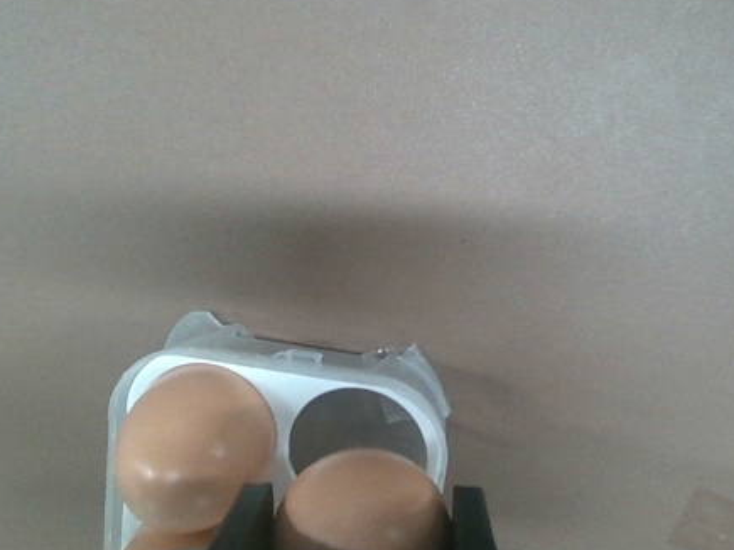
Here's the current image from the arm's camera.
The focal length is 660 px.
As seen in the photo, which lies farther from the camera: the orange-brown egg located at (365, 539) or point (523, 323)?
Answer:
Point (523, 323)
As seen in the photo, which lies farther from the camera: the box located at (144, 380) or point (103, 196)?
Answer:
Point (103, 196)
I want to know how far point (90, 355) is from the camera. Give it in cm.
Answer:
23.6 centimetres
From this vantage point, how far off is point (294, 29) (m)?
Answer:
0.208 metres
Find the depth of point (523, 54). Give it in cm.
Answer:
19.9 centimetres
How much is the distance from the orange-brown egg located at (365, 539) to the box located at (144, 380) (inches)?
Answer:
3.6 inches
